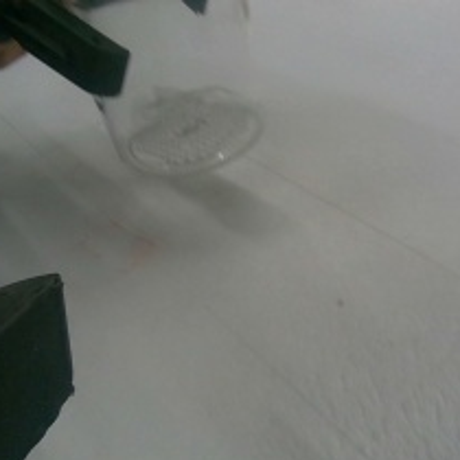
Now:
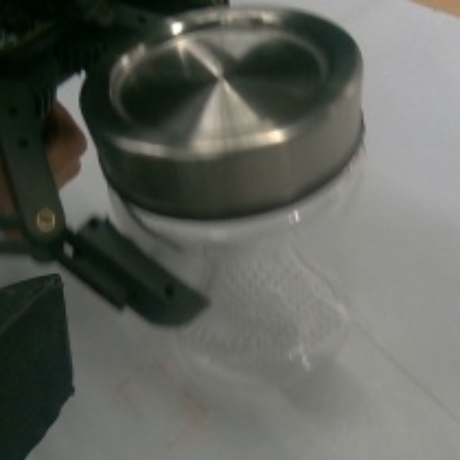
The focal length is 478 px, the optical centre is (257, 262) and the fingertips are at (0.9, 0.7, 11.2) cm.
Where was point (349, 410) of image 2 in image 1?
[275, 228]
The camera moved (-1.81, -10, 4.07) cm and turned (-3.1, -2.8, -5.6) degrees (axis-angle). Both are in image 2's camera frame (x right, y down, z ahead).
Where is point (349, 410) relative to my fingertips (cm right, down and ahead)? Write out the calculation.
Match in image 1: (275, 228)
Lens distortion: small
Without the rotation = (275, 228) rotated by (3.1, 2.8, 5.6) degrees = (303, 205)
Disparity in y = 205 - 410 = -205 px
Pixels from centre = 205 - 262 = -57 px
Depth = (focal length * move down - pixels from centre * move ahead) / disparity = (478 * (-10) - (-57) * 4.07) / (-205) = (-4780 - (-231.99)) / (-205) = -4548.01 / (-205) = 22.2 cm
Right of the camera = (x - centre x) * depth / focal length = (349 - 257) * 22.2 / 478 = 4.3 cm
Down from the camera = (y - centre y) * depth / focal length = (410 - 262) * 22.2 / 478 = 6.9 cm
Offset = (right, down, depth) - fingertips = (4.3, 6.9, 22.2) - (0.9, 0.7, 11.2) = (3.4, 6.2, 11.0) cm
Between the fingers? no
